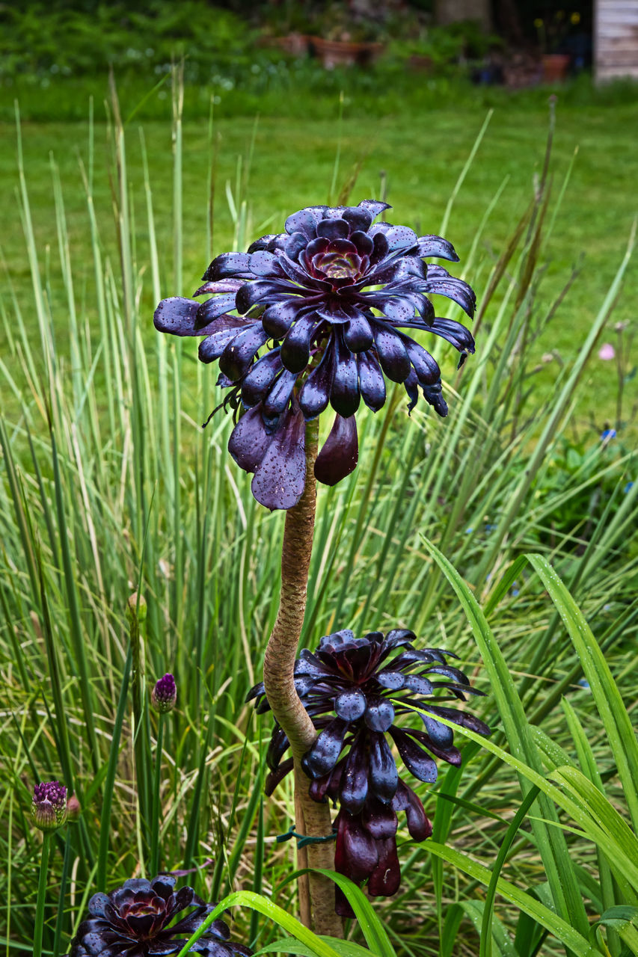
- the thick plant stem at pixel (290,700) real width (cm): 2
- the thick plant stem at pixel (290,700) distance from the purple succulent leaf at pixel (283,465) (cm): 19
